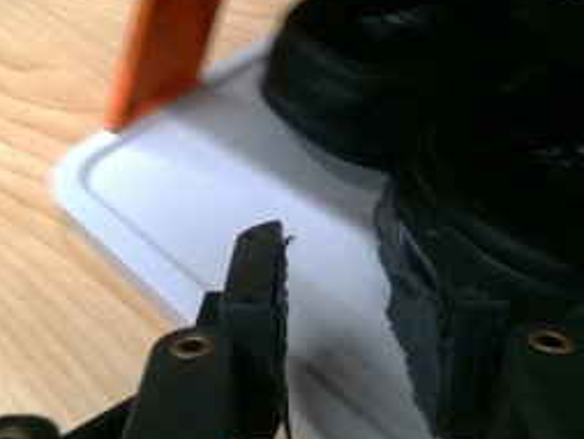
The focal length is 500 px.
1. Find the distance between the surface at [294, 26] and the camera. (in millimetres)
The depth is 150 millimetres.
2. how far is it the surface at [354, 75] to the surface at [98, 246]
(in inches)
They're about 3.5 inches apart.
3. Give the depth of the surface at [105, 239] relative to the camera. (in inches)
5.7 inches or so.
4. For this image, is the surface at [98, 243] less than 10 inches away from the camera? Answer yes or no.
yes
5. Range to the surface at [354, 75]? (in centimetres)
Maybe 13.9 centimetres.
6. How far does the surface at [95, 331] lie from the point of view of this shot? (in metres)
0.136 metres.
